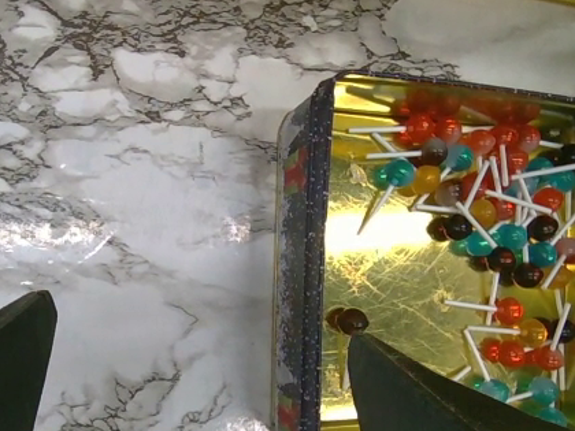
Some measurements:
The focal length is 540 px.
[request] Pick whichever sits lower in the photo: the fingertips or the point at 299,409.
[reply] the point at 299,409
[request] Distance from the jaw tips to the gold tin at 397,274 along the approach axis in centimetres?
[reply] 9.7
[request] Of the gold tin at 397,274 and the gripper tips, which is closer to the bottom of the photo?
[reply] the gripper tips
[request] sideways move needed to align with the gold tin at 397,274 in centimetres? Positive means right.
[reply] +9.8
